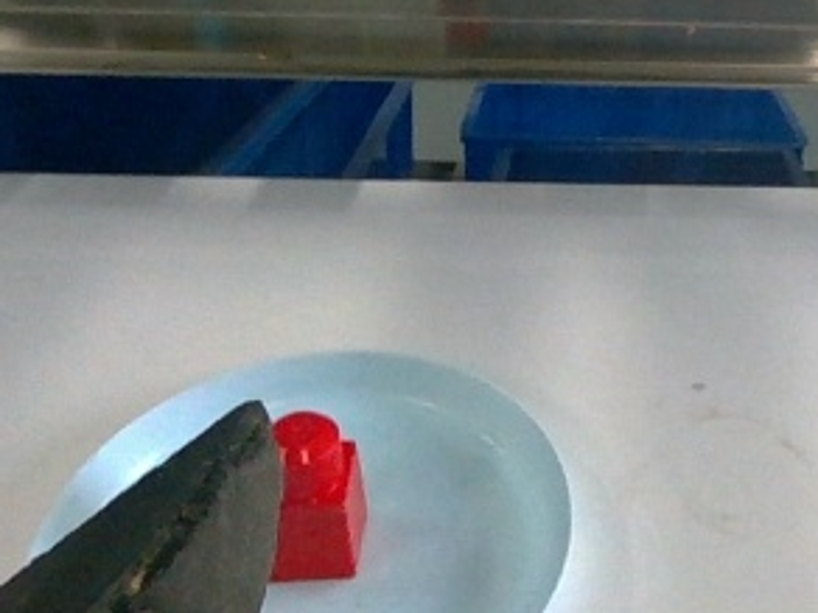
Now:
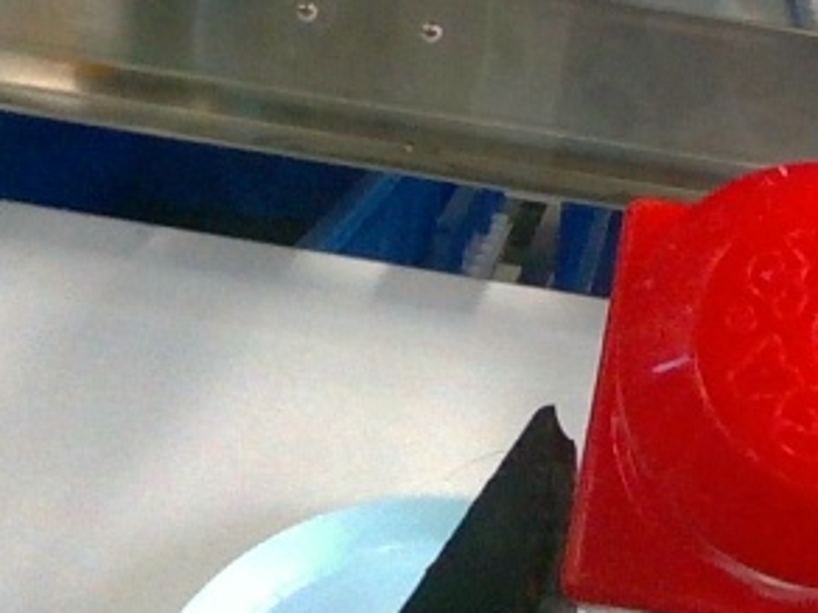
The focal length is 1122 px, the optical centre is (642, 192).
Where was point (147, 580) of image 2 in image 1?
[46, 461]
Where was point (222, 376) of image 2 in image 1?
[107, 289]
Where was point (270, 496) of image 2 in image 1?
[160, 380]
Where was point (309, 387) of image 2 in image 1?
[193, 288]
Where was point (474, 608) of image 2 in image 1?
on the gripper
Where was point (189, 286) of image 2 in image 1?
[69, 220]
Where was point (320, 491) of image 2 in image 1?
[209, 370]
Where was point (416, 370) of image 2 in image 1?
[296, 262]
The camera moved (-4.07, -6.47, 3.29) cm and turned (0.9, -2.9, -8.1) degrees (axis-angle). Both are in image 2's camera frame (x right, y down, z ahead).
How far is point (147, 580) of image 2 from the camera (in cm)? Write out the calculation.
In image 1: (46, 461)
Lens distortion: small
With the camera's turn undone = (46, 461) rotated by (-0.9, 2.9, 8.1) degrees = (83, 392)
Parallax in y = 392 - 580 = -188 px
Pixels from centre = 392 - 192 = 200 px
Depth = (focal length * move down - pixels from centre * move ahead) / parallax = (1122 * (-6.47) - 200 * 3.29) / (-188) = (-7259.34 - 658) / (-188) = -7917.34 / (-188) = 42.1 cm
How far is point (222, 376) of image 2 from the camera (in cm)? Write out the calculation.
In image 1: (107, 289)
Lens distortion: small
With the camera's turn undone = (107, 289) rotated by (-0.9, 2.9, 8.1) degrees = (165, 234)
Parallax in y = 234 - 376 = -142 px
Pixels from centre = 234 - 192 = 42 px
Depth = (focal length * move down - pixels from centre * move ahead) / parallax = (1122 * (-6.47) - 42 * 3.29) / (-142) = (-7259.34 - 138.18) / (-142) = -7397.52 / (-142) = 52.1 cm
